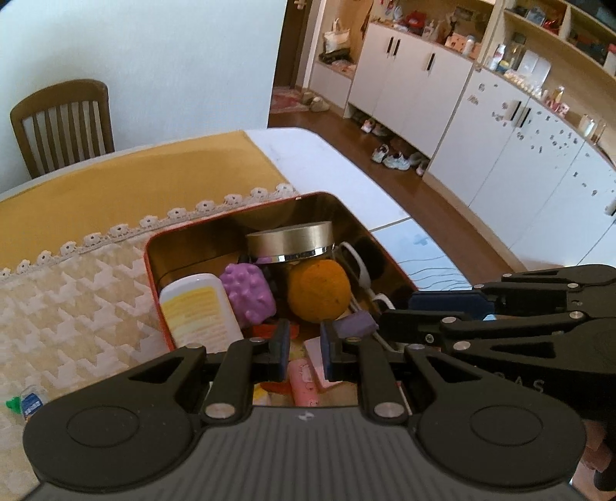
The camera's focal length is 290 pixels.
The white bottle @ (200, 308) is how far from the tin @ (231, 220) in millimeters? 100
How much distance separates the camera from the tin @ (231, 220) in millimeters? 239
How far is the pink tube @ (304, 382) from me, looking through this camera in millimeters? 199
How far is the pink tube @ (304, 382) away from the point at (475, 236) in millimeters? 1867
